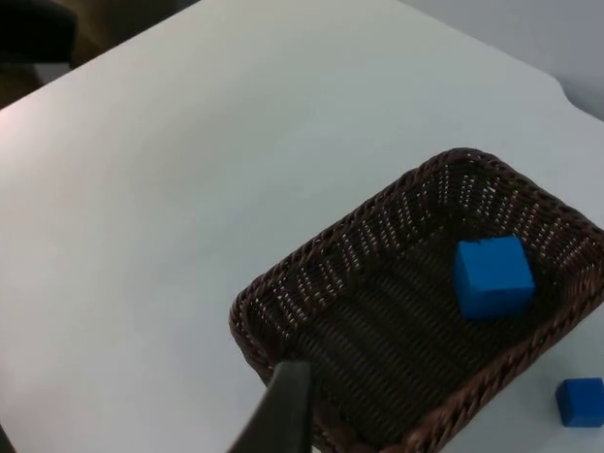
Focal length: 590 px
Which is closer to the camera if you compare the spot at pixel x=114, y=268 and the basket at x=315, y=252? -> basket at x=315, y=252
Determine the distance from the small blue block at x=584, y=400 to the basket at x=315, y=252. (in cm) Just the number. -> 23.7
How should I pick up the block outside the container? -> Grip it gently by two opposite sides and lift it straight up.
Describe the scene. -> A dark brown woven basket sits on a plain white surface with a blue block inside it. A smaller blue block lies outside the basket, near the right edge of the view. Dark, blurry shapes show at the upper left and bottom of the photo.
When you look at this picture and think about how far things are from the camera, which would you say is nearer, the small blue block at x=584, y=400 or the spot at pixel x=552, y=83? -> small blue block at x=584, y=400
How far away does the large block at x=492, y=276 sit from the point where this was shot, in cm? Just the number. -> 47.7
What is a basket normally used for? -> It is used for holding, storing or carrying things.
